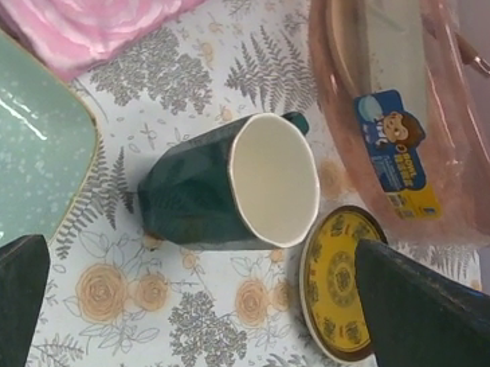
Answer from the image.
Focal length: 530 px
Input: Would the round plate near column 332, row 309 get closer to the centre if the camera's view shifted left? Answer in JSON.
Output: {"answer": "no"}
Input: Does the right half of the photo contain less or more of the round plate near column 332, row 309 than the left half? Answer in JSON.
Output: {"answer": "more"}
